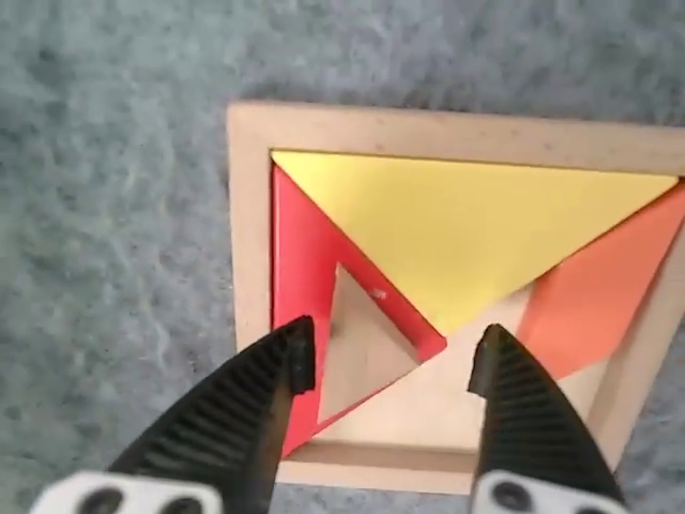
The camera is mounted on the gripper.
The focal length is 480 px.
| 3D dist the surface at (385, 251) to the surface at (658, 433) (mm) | 117 |
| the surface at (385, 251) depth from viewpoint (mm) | 123 |
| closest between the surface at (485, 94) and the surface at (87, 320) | surface at (485, 94) |
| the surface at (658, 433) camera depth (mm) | 160 |
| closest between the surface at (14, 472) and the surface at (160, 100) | surface at (160, 100) |
